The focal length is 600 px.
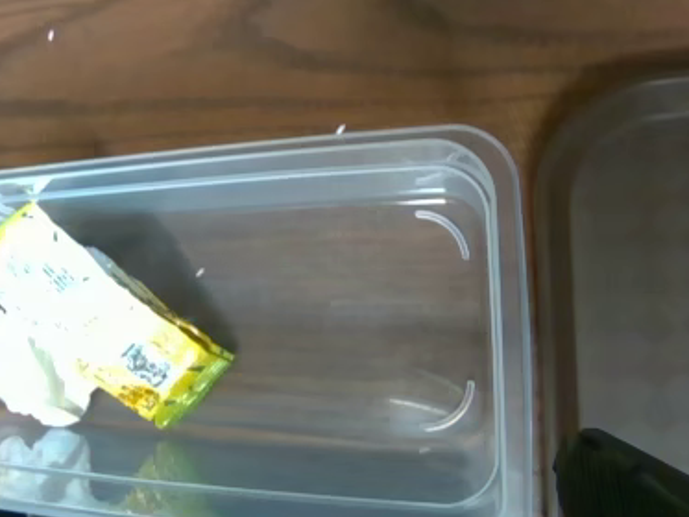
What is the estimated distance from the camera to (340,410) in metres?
0.289

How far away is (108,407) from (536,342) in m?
0.223

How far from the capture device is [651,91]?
262 millimetres

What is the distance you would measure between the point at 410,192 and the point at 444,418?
104mm

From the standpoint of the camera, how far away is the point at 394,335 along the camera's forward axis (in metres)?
0.285

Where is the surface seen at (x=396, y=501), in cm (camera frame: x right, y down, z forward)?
(2.3, 11.2, 28.2)

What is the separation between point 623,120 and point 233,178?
16.5cm

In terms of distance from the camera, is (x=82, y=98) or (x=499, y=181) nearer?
(x=499, y=181)

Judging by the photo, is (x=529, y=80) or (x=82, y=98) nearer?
(x=529, y=80)

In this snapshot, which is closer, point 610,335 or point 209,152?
point 209,152

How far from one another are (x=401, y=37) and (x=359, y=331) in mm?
141

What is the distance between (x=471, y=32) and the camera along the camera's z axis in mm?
282

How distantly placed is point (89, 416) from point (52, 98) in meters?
0.186

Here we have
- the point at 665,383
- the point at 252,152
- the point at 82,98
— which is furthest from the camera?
the point at 82,98

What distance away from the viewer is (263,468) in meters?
0.298

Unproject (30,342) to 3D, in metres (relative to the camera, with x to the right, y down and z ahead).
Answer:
(-0.168, 0.045, 0.304)

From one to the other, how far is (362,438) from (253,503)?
0.060 metres

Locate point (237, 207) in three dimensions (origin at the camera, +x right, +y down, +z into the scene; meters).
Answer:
(-0.056, -0.026, 0.305)

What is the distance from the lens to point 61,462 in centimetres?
31.5

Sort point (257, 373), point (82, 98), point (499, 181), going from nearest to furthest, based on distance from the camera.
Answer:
point (499, 181) → point (257, 373) → point (82, 98)

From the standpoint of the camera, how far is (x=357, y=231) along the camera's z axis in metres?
0.290

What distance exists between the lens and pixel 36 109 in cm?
33.9

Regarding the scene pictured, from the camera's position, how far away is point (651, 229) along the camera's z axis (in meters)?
0.261
